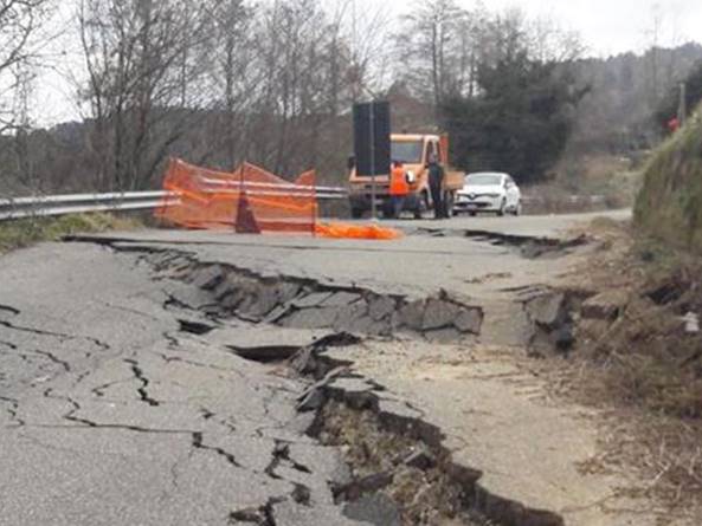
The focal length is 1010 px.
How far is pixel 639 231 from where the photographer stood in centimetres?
1209

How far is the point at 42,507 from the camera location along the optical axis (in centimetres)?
513

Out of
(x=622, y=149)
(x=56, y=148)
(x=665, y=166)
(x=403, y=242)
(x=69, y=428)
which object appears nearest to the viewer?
(x=69, y=428)

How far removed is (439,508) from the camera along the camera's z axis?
517cm

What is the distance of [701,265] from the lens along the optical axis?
8430 millimetres

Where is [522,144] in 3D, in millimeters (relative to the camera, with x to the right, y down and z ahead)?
(9376, -6466, 55076)

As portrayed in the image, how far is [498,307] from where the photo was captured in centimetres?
1012

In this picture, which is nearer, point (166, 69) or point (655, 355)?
point (655, 355)

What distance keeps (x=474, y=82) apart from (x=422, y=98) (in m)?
4.48

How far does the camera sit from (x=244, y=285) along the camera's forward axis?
40.1 ft

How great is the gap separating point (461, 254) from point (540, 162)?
4305cm

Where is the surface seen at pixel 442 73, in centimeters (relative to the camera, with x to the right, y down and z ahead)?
(610, -1268, 6753)

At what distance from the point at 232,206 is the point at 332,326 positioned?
9521 mm

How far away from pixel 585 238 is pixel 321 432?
8.83m

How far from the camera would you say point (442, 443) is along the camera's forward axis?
586 cm

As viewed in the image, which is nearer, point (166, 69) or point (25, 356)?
point (25, 356)

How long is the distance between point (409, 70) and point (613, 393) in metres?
60.1

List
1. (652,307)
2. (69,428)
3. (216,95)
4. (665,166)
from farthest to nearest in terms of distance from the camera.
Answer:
(216,95) > (665,166) > (652,307) > (69,428)

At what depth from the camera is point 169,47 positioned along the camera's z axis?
30.5m

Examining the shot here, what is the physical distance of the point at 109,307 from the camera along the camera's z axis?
1115 cm

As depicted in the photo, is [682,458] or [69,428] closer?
[682,458]

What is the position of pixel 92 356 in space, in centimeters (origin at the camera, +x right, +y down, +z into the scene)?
(-226, 82, 883)

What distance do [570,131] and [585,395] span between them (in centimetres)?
5151
